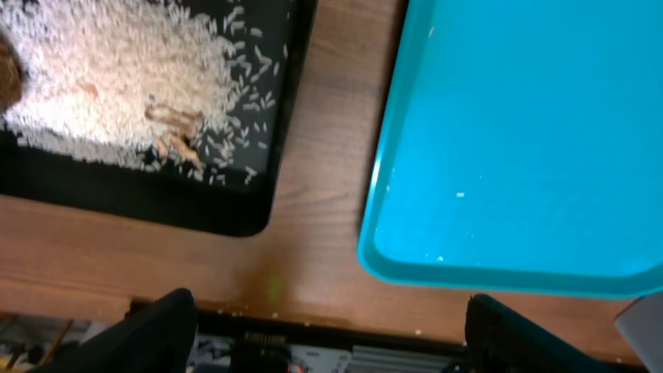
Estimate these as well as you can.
Measured from the fingertips, the teal tray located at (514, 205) is nine inches away.
The TCP must translate sideways to align with the small brown food scrap located at (184, 151), by four inches to the left.
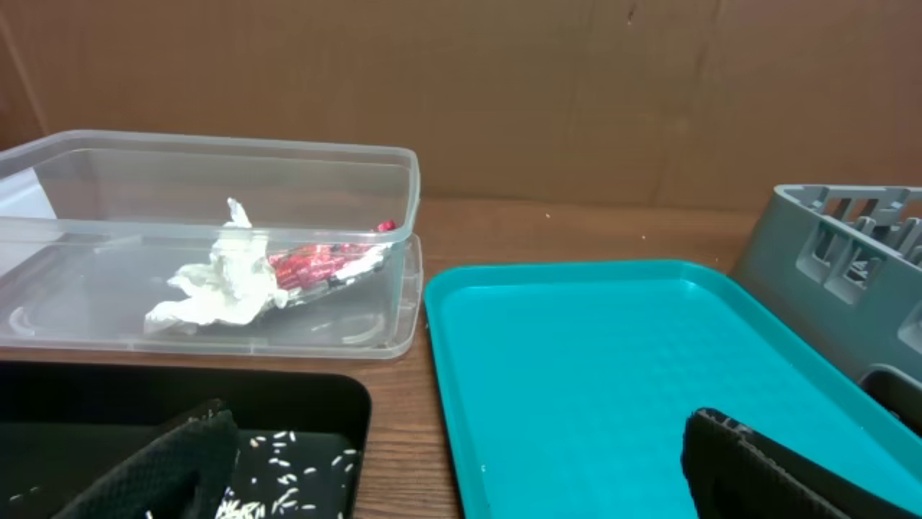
Measured from the fingertips, the teal tray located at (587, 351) is twelve inches away.
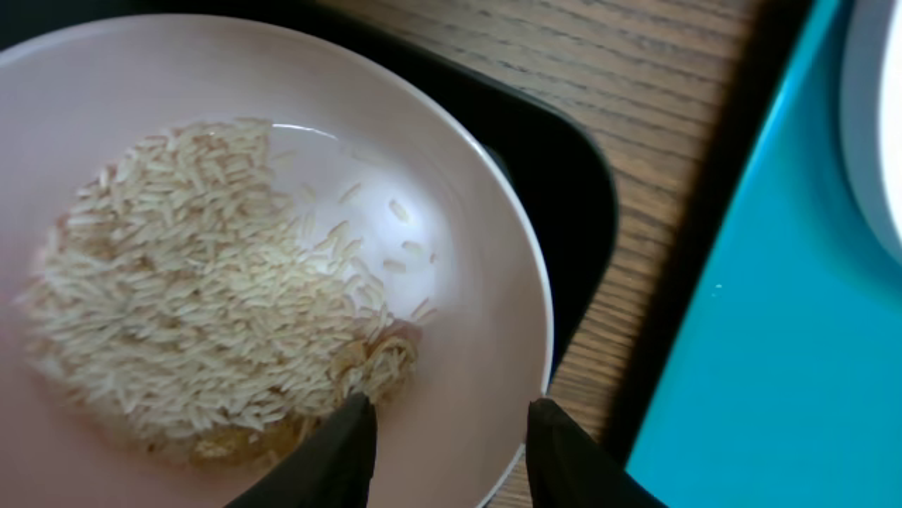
Measured from the fingertips, the black tray located at (550, 157) is three inches away.
